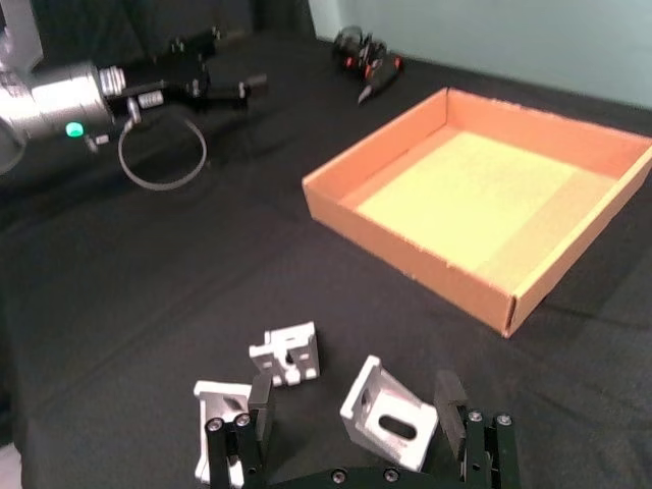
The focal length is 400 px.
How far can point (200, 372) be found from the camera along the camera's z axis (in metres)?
0.276

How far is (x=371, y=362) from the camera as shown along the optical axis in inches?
8.40

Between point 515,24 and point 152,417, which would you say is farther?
point 515,24

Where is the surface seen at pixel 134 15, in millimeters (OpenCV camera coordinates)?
(-378, -456, 789)

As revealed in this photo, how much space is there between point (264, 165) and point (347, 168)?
0.122 m

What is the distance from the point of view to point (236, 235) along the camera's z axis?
37.4 centimetres

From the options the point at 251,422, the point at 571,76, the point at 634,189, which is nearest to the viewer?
the point at 251,422

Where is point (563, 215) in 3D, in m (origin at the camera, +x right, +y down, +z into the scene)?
(0.191, -0.024, 0.318)

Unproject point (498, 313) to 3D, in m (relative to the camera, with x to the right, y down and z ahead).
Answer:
(0.107, 0.042, 0.247)

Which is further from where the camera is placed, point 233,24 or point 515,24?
point 233,24

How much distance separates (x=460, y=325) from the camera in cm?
26.6

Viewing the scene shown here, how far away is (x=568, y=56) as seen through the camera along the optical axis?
0.688 meters

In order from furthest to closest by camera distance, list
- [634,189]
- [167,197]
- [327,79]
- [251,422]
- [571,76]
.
[571,76] > [327,79] > [167,197] > [634,189] > [251,422]

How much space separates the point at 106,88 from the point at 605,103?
50.0 centimetres

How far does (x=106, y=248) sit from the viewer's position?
0.395 metres

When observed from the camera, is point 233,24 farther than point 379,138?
Yes

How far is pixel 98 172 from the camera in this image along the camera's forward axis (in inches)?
20.05

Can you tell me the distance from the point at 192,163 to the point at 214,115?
124mm

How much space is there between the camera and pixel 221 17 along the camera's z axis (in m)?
0.840

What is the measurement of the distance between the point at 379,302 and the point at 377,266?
34 mm

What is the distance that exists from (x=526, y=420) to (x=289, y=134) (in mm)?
392

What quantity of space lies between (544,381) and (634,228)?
0.514 ft

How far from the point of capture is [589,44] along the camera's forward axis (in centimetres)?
65.4
